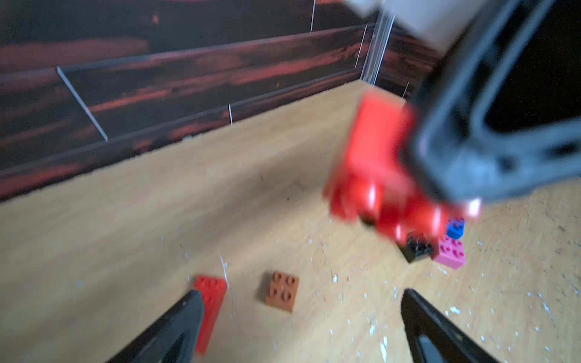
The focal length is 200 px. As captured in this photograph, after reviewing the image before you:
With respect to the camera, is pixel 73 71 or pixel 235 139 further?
pixel 235 139

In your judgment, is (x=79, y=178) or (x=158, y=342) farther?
(x=79, y=178)

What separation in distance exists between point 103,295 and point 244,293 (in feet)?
0.508

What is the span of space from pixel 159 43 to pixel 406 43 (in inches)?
24.21

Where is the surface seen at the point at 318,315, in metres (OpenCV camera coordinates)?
(0.023, 0.138, 0.228)

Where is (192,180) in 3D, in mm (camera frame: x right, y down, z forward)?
(-180, -5, 350)

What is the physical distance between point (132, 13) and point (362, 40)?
554 millimetres

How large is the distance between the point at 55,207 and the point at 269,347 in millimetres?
361

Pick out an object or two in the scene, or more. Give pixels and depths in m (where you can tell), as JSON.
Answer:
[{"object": "orange-brown brick", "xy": [282, 295], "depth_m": 0.221}, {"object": "long red brick", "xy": [209, 301]}]

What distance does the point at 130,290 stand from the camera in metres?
0.232

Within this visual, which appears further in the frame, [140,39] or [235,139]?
[235,139]

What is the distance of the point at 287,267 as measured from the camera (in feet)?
0.858

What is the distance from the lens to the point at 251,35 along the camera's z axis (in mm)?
392

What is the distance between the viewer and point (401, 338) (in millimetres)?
219

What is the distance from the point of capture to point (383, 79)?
26.41 inches

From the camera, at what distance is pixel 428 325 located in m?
0.074

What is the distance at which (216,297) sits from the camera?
8.49 inches

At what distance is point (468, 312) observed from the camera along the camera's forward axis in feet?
0.789
